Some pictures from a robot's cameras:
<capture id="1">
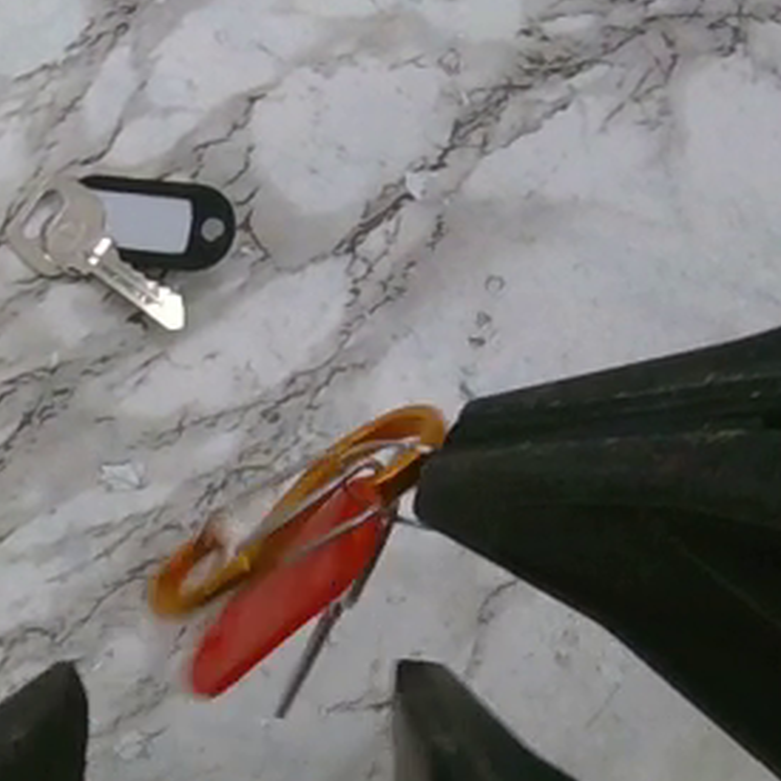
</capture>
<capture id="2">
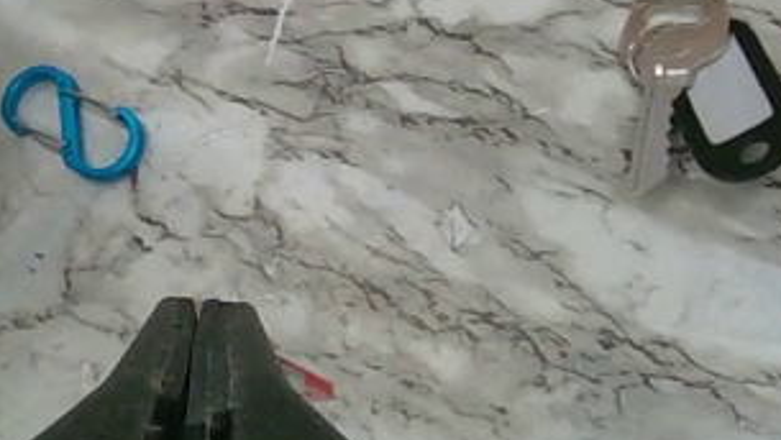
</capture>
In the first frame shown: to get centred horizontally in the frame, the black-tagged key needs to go right.
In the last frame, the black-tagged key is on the right.
